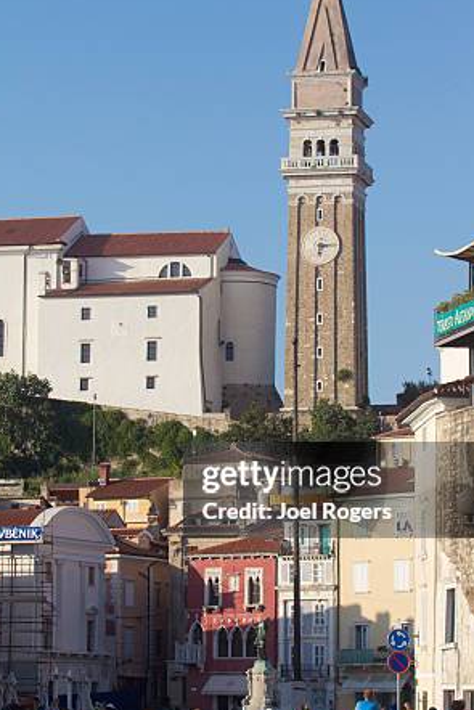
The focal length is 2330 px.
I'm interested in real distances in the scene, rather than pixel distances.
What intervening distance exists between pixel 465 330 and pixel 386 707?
2707 centimetres

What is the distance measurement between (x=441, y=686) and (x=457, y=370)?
1447 cm

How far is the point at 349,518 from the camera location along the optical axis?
76479 mm

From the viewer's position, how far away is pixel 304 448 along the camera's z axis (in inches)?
1670

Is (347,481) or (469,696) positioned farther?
(469,696)

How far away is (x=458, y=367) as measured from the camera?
224 ft

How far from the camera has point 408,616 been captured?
79.4 m

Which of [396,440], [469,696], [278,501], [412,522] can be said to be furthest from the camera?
[396,440]

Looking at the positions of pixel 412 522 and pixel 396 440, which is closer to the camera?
pixel 412 522

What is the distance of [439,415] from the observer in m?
57.9

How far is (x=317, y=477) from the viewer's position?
36298 mm

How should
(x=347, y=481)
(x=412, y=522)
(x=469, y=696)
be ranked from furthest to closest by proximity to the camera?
(x=412, y=522) > (x=469, y=696) > (x=347, y=481)

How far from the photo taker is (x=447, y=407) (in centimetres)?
5747

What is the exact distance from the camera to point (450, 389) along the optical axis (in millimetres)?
57437

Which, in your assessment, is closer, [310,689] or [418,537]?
[418,537]

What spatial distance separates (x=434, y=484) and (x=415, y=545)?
9028 millimetres

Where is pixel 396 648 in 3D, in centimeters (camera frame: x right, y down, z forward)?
(287, 529, 4201)

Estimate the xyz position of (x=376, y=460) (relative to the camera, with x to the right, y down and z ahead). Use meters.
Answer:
(3.21, 2.41, 53.38)

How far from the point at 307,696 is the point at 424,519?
1854 cm

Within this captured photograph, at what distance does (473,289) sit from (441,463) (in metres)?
4.44

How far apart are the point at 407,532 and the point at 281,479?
119ft

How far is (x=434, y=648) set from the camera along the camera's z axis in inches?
2262

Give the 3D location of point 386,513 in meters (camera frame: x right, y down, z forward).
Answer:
(4.54, 4.81, 70.78)
